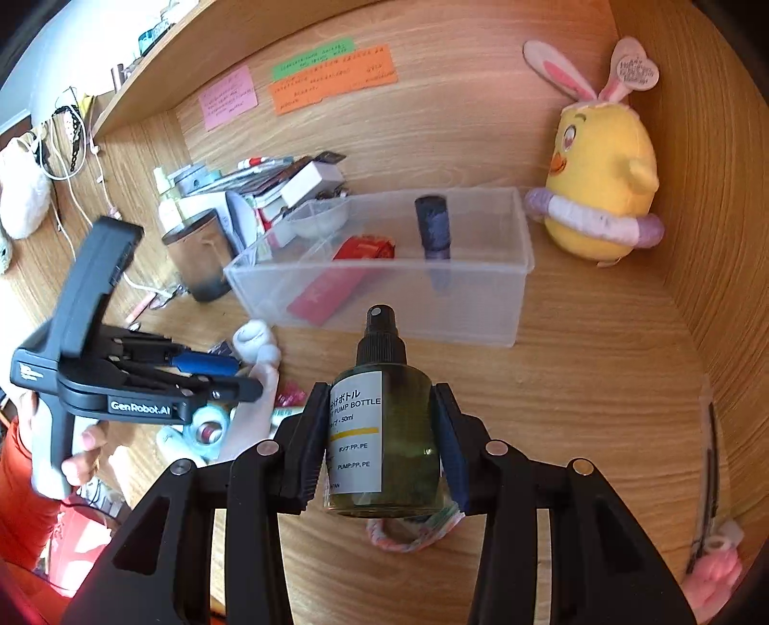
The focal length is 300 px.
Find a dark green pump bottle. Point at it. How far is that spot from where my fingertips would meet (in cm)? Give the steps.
Where the fingertips would meet: pixel (381, 400), depth: about 12.9 cm
Dark green pump bottle: pixel (383, 463), depth: about 8.1 cm
Ahead = object depth - fingertip depth = 8.1 - 12.9 = -4.8 cm
Right of the fingertips: about 0.0 cm
Down from the fingertips: about 0.6 cm
Straight-line distance = sqrt(ahead^2 + right^2 + down^2) = sqrt((-4.8)^2 + 0.0^2 + 0.6^2) = 4.8 cm
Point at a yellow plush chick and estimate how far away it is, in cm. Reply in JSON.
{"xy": [604, 163], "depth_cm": 17.7}
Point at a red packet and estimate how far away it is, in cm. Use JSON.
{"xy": [332, 287], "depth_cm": 22.7}
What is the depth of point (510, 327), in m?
0.197
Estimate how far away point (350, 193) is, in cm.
41.4
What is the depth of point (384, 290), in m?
0.212
